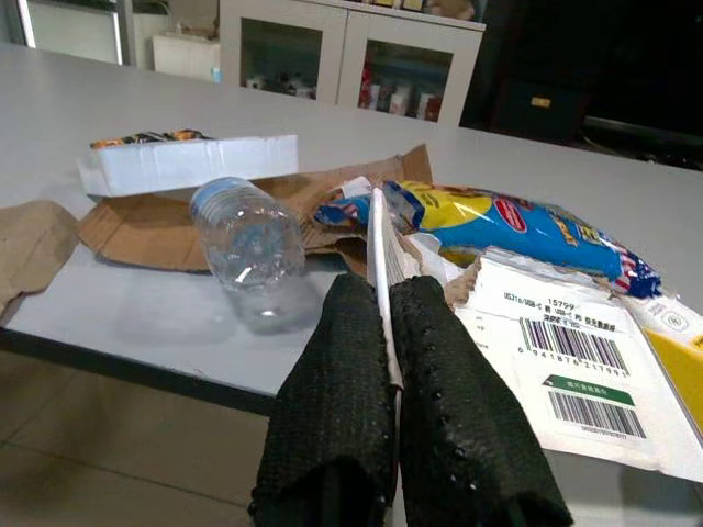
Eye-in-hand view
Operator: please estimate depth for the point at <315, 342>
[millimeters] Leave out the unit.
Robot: 71
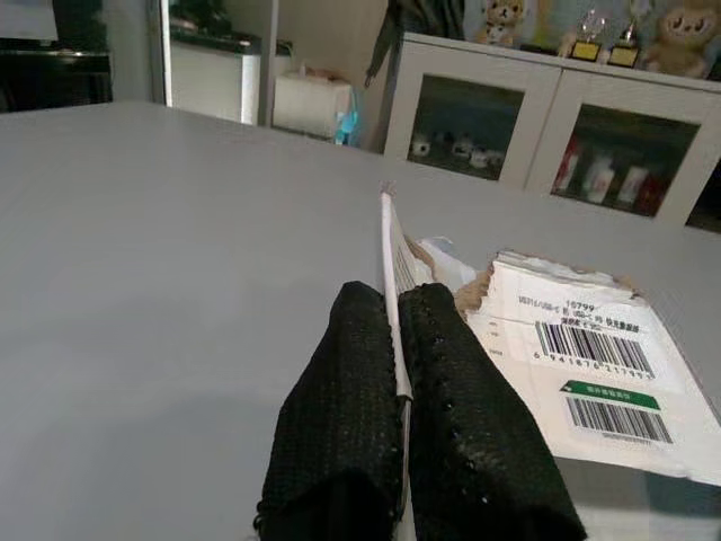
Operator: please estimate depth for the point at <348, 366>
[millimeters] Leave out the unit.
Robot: 66
